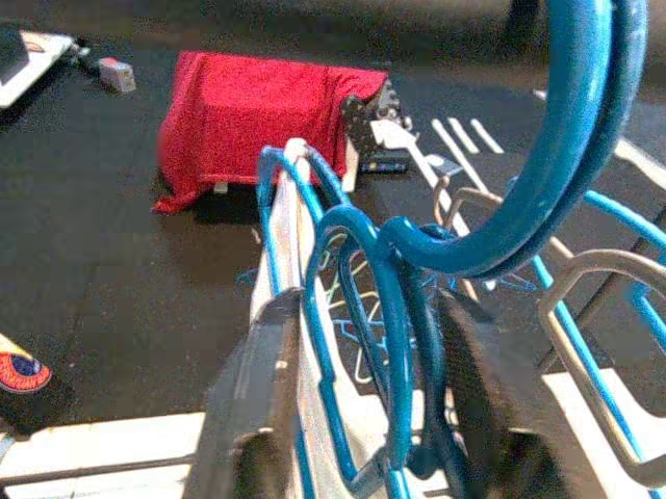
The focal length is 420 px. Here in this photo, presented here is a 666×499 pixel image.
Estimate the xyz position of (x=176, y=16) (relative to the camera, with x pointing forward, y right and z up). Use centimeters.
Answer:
(7.2, -2.7, 3.8)

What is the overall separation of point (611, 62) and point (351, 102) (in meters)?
1.060

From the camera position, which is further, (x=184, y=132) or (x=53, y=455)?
(x=184, y=132)

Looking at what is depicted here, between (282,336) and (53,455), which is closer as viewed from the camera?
(282,336)

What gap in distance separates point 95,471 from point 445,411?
957 millimetres

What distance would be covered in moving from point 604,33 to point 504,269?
37 mm

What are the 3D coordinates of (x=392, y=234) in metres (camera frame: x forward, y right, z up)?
(0.086, 0.012, 0.001)

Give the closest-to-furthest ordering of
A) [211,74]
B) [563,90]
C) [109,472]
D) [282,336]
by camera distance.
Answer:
[563,90], [282,336], [109,472], [211,74]

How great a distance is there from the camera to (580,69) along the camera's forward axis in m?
0.061

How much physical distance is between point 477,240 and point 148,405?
1.015 metres

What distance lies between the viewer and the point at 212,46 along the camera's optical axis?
0.252 feet

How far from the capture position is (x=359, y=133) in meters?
1.112

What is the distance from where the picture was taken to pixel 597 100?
0.203ft

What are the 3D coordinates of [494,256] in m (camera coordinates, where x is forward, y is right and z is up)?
(0.066, 0.025, -0.002)

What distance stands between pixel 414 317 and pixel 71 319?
1179 mm

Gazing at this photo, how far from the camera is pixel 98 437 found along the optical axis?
85.9cm

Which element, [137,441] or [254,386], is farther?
[137,441]

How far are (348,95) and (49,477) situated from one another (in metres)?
1.030

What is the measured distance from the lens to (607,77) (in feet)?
0.205

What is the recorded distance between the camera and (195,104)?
113.9cm

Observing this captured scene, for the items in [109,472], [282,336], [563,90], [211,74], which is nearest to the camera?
[563,90]

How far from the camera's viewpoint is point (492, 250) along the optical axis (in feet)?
0.216

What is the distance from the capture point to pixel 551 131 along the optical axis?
0.208 ft
